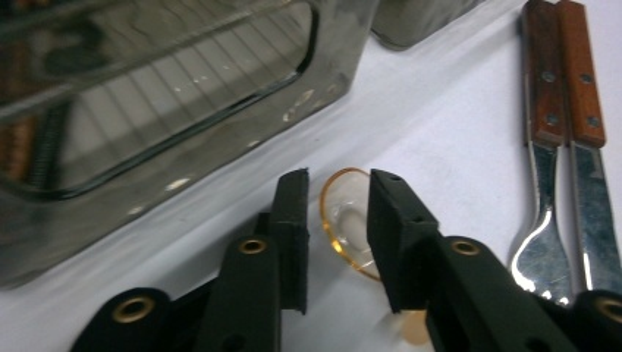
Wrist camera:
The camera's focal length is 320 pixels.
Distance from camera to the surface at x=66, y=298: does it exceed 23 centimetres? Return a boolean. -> False
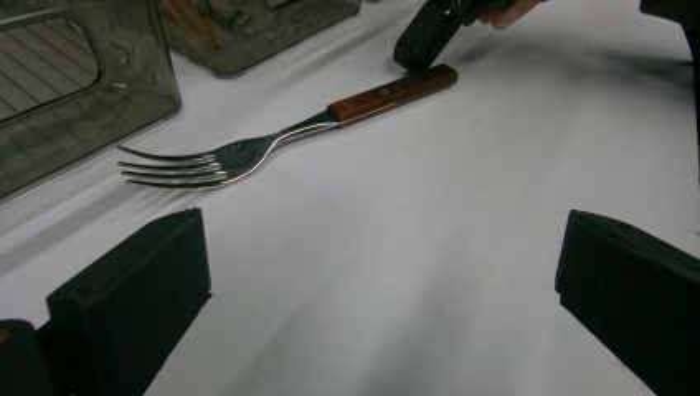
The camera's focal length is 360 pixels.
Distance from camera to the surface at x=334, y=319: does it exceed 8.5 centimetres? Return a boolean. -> True
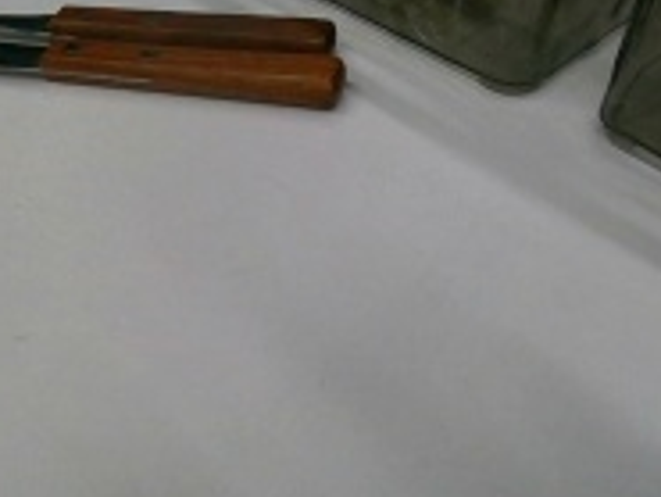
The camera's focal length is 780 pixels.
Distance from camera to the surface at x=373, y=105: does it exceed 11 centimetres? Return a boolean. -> True
